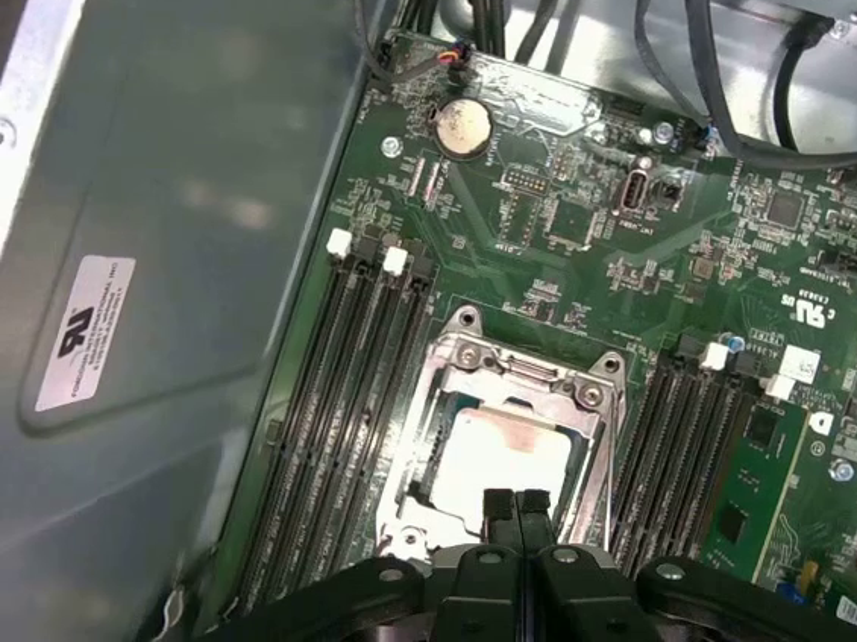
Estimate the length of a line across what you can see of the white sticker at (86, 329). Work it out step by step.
Real span ≈ 3.0 cm
Opposite edges: (64, 404), (109, 258)
Span in pixels = sqrt((109 - 64)^2 + (404 - 258)^2) = 153 px
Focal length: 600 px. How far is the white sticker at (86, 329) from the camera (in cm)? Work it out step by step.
Depth = focal length * real span / span in pixels = 600 * 3.0 / 153 = 11.8 cm
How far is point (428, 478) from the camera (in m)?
0.219
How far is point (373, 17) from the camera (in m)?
0.213
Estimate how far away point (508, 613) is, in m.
0.091
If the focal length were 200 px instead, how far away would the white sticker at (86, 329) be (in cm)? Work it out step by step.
Depth = focal length * real span / span in pixels = 200 * 3.0 / 153 = 3.9 cm
